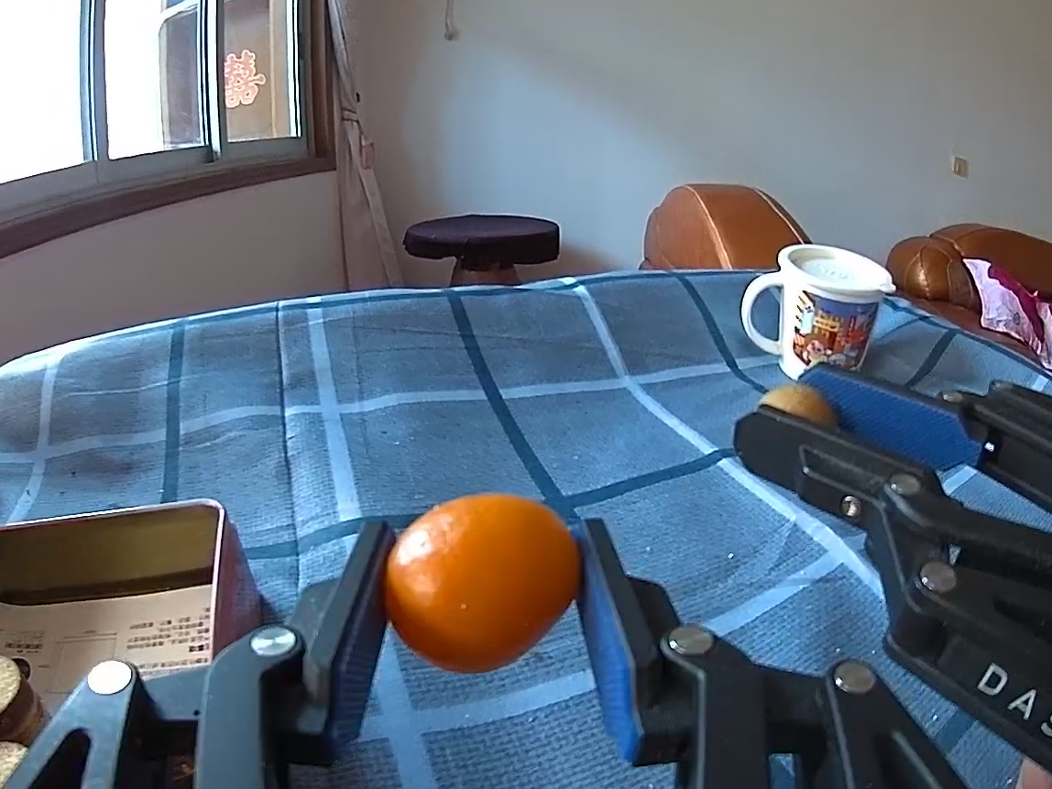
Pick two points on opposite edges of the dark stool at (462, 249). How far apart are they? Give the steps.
True size: about 56.9 cm
Edges: (406, 251), (558, 248)
Apparent size = sqrt((558 - 406)^2 + (251 - 248)^2) = 152 px
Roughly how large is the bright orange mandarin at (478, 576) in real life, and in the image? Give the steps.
True size: about 3.2 cm
Edges: (420, 518), (540, 638)
Apparent size = sqrt((540 - 420)^2 + (638 - 518)^2) = 170 px
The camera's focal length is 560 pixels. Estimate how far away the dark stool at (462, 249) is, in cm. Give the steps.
Depth = focal length * true size / apparent size = 560 * 56.9 / 152 = 209.6 cm
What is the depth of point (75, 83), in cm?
96.2
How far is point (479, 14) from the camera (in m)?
2.060
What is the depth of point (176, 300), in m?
1.390
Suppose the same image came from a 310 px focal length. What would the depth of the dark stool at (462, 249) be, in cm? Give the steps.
Depth = focal length * true size / apparent size = 310 * 56.9 / 152 = 116.0 cm
